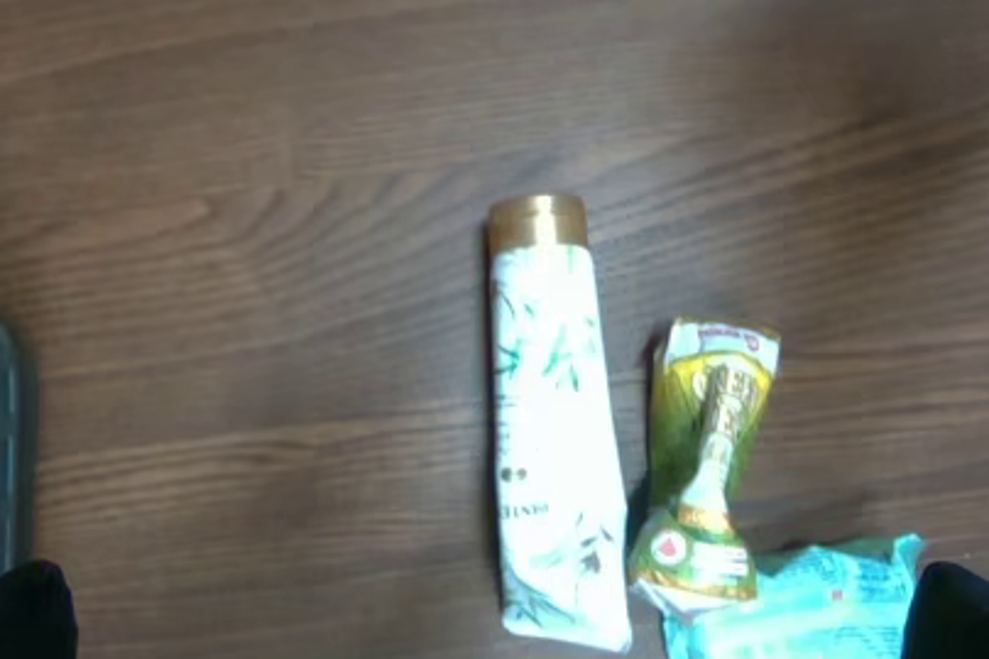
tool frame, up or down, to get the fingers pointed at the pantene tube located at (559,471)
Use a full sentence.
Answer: To aim directly at the pantene tube located at (559,471), the end effector must shift, in its own frame, down.
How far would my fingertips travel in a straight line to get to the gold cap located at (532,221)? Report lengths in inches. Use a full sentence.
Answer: The Euclidean distance from the gripper fingertips to the gold cap located at (532,221) is 11.6 inches.
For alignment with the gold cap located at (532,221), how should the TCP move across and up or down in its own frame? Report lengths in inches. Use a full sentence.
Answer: The sideways and vertical offset from the gripper's axis to the gold cap located at (532,221) is 1.1 inches right and 1.9 inches down.
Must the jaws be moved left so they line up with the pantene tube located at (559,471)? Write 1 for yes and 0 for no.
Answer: 0
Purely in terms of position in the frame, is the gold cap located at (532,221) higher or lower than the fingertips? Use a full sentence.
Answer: In the frame, the gold cap located at (532,221) appears higher than the fingertips.
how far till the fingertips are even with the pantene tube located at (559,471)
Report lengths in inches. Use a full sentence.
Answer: For the fingertips to be even with the pantene tube located at (559,471), the arm must advance 8.8 inches.
